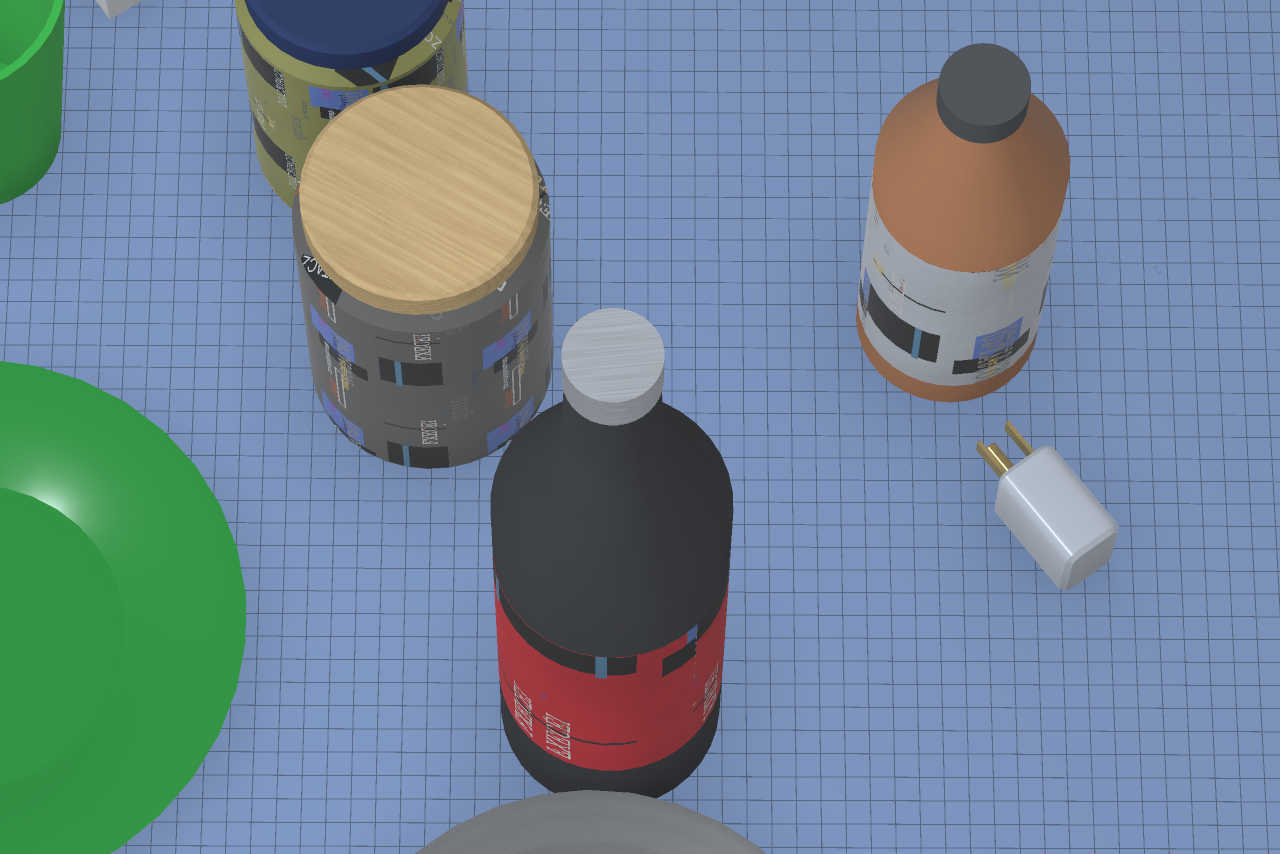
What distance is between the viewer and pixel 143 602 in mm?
1697

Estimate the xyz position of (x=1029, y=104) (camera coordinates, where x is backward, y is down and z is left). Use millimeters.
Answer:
(-1611, -107, -129)

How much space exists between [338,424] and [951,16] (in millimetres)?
279

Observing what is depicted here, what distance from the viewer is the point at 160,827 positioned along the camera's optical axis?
167.3 centimetres

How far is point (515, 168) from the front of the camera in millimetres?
1612

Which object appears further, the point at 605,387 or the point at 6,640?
the point at 6,640

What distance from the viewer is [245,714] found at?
5.542ft

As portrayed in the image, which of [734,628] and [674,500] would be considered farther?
[734,628]

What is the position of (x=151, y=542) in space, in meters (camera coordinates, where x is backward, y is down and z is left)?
(-1.703, 0.040, 0.171)

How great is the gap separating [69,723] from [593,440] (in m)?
0.321

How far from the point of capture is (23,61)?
165.8 cm

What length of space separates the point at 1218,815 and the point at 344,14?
15.99 inches

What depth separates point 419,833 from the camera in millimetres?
1673

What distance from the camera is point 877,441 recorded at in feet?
5.679

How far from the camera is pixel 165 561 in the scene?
5.576ft

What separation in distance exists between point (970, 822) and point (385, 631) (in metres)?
0.214
